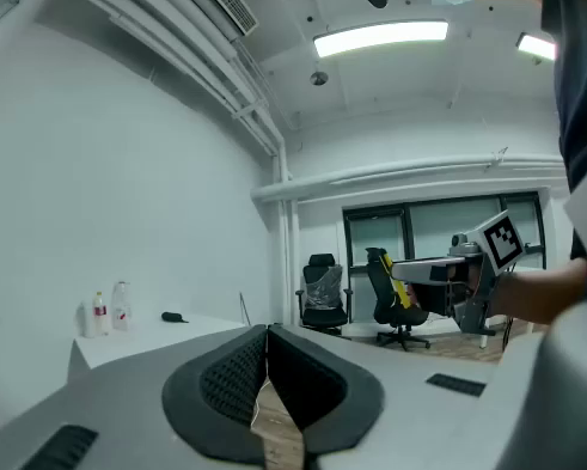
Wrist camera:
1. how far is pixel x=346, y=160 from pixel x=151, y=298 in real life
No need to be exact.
2.7 metres
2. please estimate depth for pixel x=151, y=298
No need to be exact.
1.0 metres
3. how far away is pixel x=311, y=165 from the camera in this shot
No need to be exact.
2.6 metres
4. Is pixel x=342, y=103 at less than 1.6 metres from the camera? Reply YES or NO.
NO
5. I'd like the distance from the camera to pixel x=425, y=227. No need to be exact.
2.4 metres
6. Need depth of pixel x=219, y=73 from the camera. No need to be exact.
1.3 metres
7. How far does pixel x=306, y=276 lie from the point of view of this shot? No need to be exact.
2.5 metres
